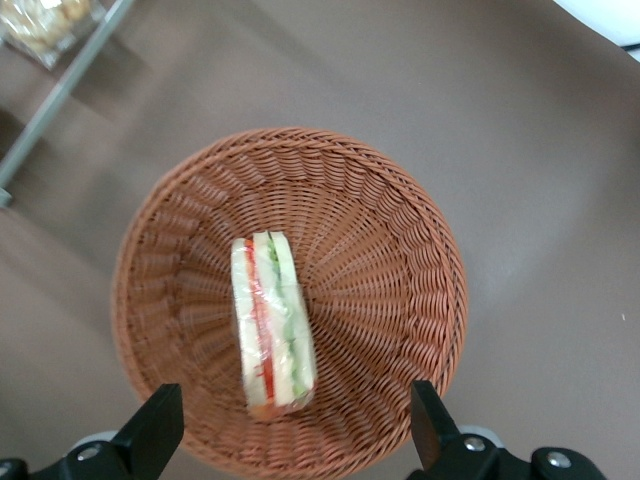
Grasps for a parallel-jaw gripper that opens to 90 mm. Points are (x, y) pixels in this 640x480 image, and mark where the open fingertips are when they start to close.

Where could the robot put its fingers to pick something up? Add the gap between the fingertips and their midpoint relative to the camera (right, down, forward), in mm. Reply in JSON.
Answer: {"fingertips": [[229, 340], [326, 318]], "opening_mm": 78, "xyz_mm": [-35, 66, 303]}

